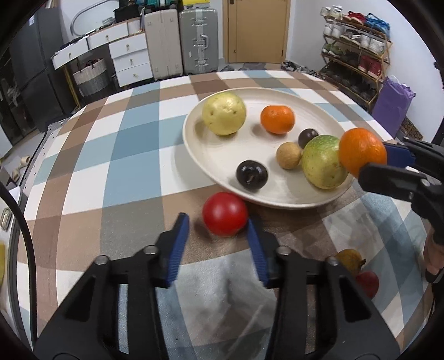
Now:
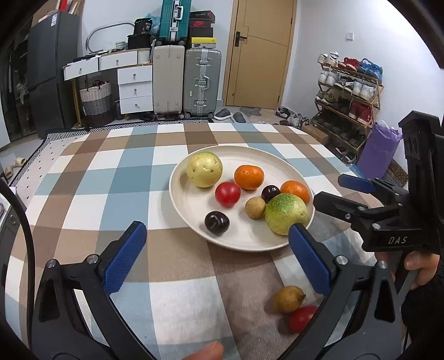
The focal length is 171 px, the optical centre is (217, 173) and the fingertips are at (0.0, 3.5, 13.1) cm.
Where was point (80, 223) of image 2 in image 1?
[80, 204]
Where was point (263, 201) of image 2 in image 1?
[298, 147]
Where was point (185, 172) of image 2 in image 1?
[201, 119]
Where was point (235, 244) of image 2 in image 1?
[279, 200]
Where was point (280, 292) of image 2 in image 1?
[340, 257]
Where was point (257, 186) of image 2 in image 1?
[288, 129]
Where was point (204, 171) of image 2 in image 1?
[225, 113]
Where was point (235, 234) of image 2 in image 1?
[275, 189]
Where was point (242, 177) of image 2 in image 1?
[271, 119]
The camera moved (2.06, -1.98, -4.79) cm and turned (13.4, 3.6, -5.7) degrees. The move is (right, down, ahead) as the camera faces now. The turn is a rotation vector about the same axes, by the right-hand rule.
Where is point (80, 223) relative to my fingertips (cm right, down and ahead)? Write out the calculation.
In image 1: (80, 204)
Lens distortion: too large to triangulate
Depth ≈ 18.9 cm
Right of the camera ≈ -20.9 cm
Down from the camera ≈ 7.7 cm
From the fingertips = (right, down, depth) - fingertips = (-20.9, 7.7, 18.9) - (0.0, 3.5, 13.1) = (-20.9, 4.2, 5.8) cm
Would closing now pinch that exact spot? no
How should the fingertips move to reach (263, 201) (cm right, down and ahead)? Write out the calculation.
In image 1: (298, 147)
Lens distortion: too large to triangulate
Depth ≈ 23.0 cm
Right of the camera ≈ 6.5 cm
Down from the camera ≈ 3.9 cm
From the fingertips = (right, down, depth) - fingertips = (6.5, 3.9, 23.0) - (0.0, 3.5, 13.1) = (6.5, 0.4, 9.9) cm
Would closing now pinch that exact spot? no
